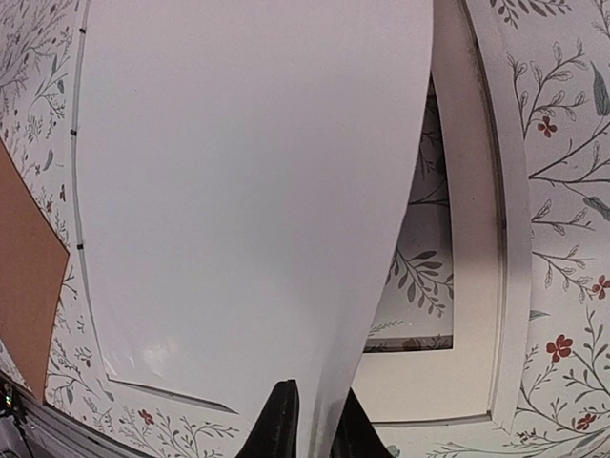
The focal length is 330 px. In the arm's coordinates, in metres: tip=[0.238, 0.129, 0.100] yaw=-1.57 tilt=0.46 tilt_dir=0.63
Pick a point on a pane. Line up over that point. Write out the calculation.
Pane: at (414, 319)
Where the gripper would land: (354, 306)
Error right in the picture ≈ 0.035 m
Error up in the picture ≈ -0.007 m
Picture right, in the arm's axes = (cos(yaw), sin(yaw)) = (cos(-1.57), sin(-1.57)) = (0.001, -1.000)
Picture up, in the arm's axes = (-sin(yaw), cos(yaw)) = (1.000, 0.001)
Move = error right · picture right + error up · picture up = 0.035 · (0.001, -1.000) + (-0.007) · (1.000, 0.001) = (-0.007, -0.035) m
Target = tip + move = (0.238, 0.129) + (-0.007, -0.035) = (0.231, 0.094) m
Distance to move = √((-0.007)² + (-0.035)²) = 0.036 m
Lined up before the move (within 0.02 m)? 0.036 ≥ 0.02, so no
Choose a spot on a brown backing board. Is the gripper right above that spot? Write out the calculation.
Brown backing board: at (32, 253)
Where the gripper would land: (354, 306)
Error right in the picture ≈ -0.353 m
Error up in the picture ≈ 0.018 m
Picture right, in the arm's axes = (cos(yaw), sin(yaw)) = (cos(-1.57), sin(-1.57)) = (0.001, -1.000)
Picture up, in the arm's axes = (-sin(yaw), cos(yaw)) = (1.000, 0.001)
Move = error right · picture right + error up · picture up = -0.353 · (0.001, -1.000) + 0.018 · (1.000, 0.001) = (0.018, 0.353) m
Target = tip + move = (0.238, 0.129) + (0.018, 0.353) = (0.256, 0.482) m
Distance to move = √(0.018² + 0.353²) = 0.353 m
Lined up (within 0.02 m)? 0.353 ≥ 0.02, so no
